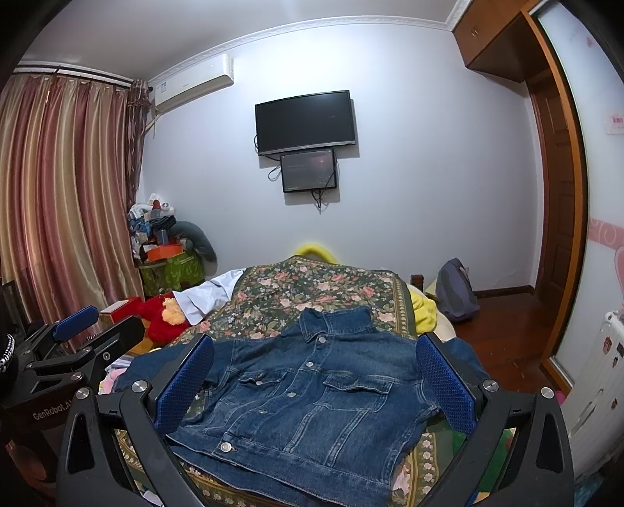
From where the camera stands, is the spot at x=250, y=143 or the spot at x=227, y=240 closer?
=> It's the spot at x=250, y=143.
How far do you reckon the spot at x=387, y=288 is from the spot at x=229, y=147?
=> ~1.69 meters
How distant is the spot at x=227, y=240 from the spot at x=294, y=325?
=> approx 1.55 meters
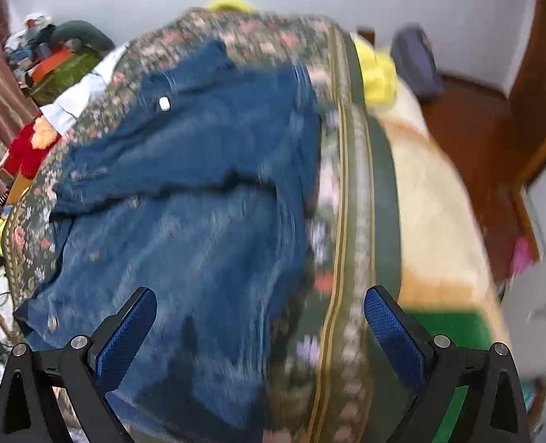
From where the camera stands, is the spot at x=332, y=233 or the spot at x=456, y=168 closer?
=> It's the spot at x=332, y=233.
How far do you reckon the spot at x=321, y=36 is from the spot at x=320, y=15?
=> ~0.97 meters
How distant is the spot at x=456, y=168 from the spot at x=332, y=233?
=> approx 1.10 meters
